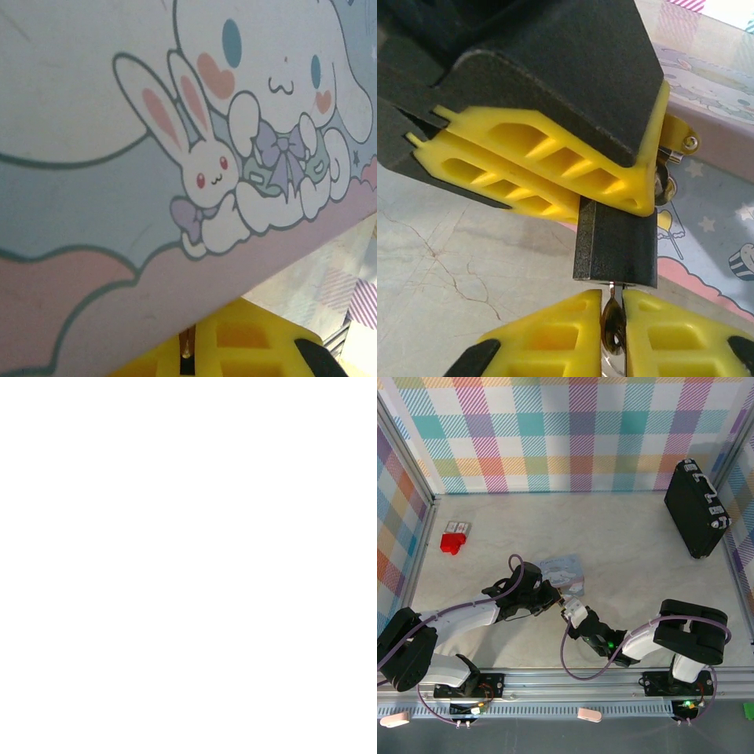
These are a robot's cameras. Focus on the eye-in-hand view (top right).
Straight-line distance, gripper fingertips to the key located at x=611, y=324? approx. 0.3 inches
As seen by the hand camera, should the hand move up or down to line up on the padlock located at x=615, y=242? up
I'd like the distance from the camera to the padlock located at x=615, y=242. approx. 3.5 inches
